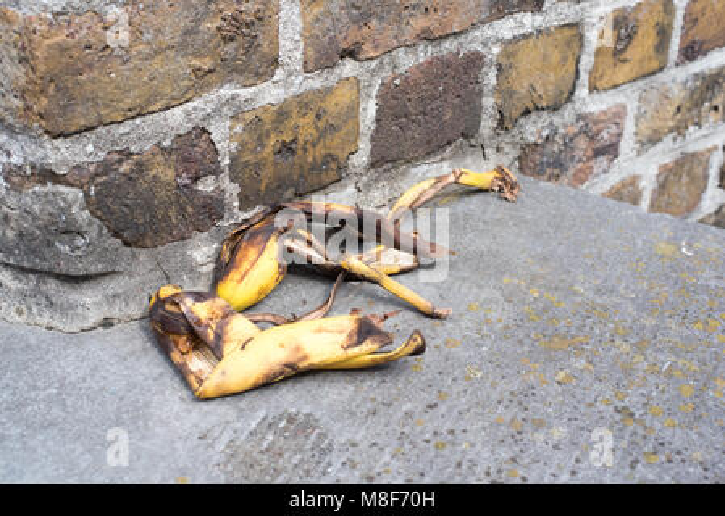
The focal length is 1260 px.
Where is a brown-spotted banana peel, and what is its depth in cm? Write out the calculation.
Location: (401, 253)
Endpoints: (217, 273), (514, 199)
Apparent size = sqrt((514 - 217)^2 + (273 - 199)^2) = 306 px
True size: about 20.4 cm
Distance = focal length * true size / apparent size = 1260 * 20.4 / 306 = 84.0 cm
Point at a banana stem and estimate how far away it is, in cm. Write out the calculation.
Location: (393, 287)
Endpoints: (343, 258), (446, 316)
Apparent size = sqrt((446 - 343)^2 + (316 - 258)^2) = 118 px
True size: about 7.8 cm
Distance = focal length * true size / apparent size = 1260 * 7.8 / 118 = 83.3 cm
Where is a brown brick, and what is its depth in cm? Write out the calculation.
Location: (294, 144)
Endpoints: (234, 181), (359, 100)
Apparent size = sqrt((359 - 234)^2 + (181 - 100)^2) = 149 px
True size: about 10.3 cm
Distance = focal length * true size / apparent size = 1260 * 10.3 / 149 = 87.1 cm
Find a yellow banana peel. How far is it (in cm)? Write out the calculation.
Location: (257, 350)
Endpoints: (157, 337), (422, 350)
Apparent size = sqrt((422 - 157)^2 + (350 - 337)^2) = 265 px
True size: about 15.9 cm
Distance = focal length * true size / apparent size = 1260 * 15.9 / 265 = 75.6 cm
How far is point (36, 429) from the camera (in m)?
0.716
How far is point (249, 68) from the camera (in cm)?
82.7
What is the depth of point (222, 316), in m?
0.766
